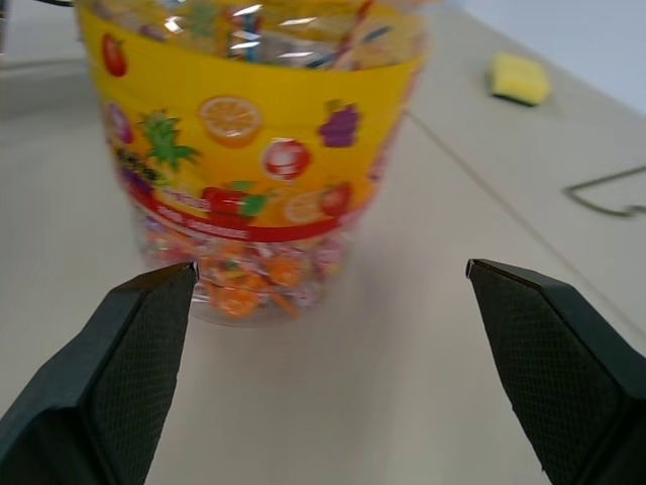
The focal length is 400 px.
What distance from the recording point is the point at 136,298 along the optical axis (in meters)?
0.071

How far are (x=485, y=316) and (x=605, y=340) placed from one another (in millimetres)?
33

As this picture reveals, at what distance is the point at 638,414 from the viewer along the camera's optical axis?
0.177ft

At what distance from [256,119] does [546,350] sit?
86mm

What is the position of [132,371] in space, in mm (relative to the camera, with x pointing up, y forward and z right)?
(-22, 66, -31)

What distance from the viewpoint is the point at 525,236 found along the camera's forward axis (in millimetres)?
275

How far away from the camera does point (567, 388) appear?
0.065 m

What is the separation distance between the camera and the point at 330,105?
0.355ft

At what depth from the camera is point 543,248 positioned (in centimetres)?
26.9

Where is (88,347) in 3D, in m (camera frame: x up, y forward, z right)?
(-0.017, 0.061, -0.036)

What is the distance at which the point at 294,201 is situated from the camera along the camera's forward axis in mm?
130

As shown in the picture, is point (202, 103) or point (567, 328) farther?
point (202, 103)

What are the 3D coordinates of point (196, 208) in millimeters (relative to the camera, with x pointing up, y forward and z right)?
(11, 131, -40)

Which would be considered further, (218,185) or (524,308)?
(218,185)

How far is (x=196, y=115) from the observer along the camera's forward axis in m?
0.108

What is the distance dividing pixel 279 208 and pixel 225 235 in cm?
2.3

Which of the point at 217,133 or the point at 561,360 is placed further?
the point at 217,133

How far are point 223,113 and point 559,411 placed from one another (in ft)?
0.329

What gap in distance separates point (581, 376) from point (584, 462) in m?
0.013

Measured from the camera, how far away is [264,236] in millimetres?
142

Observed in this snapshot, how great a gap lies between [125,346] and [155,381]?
1.4 centimetres
